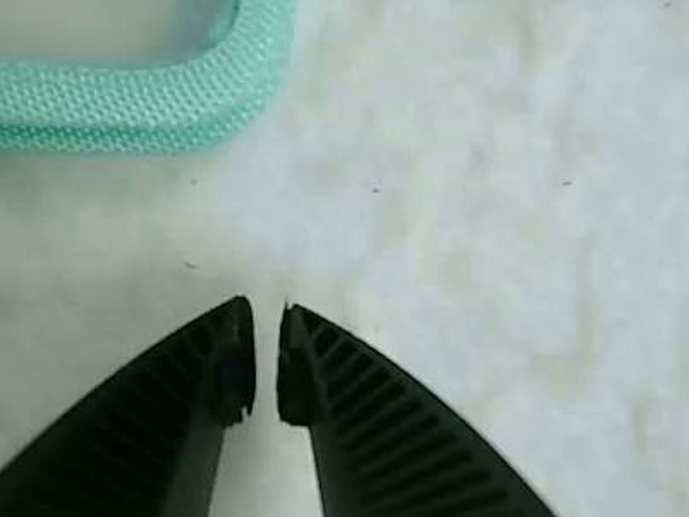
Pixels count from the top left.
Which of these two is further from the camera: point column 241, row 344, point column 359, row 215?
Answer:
Point column 359, row 215
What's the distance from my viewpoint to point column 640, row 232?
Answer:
179 millimetres
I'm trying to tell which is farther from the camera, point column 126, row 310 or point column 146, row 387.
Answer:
Point column 126, row 310
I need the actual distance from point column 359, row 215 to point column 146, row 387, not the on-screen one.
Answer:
69 millimetres
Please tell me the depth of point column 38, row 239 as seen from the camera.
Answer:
155 millimetres
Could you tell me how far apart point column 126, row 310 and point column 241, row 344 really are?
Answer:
41 millimetres
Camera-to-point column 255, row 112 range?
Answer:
161 millimetres
